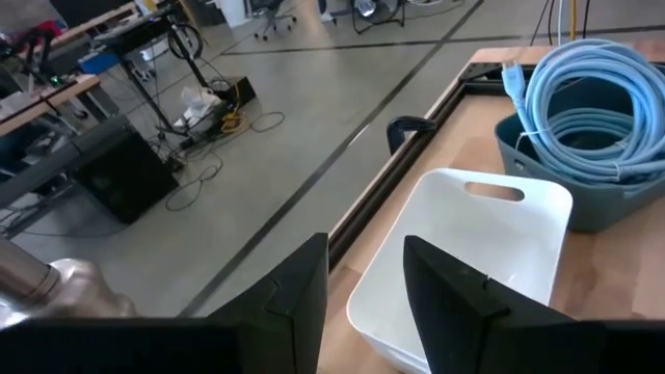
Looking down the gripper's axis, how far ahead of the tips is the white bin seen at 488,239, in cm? 23.3 centimetres from the fingertips.
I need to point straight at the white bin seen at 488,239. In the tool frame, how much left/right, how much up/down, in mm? It's 158 millimetres to the right and 122 millimetres down.
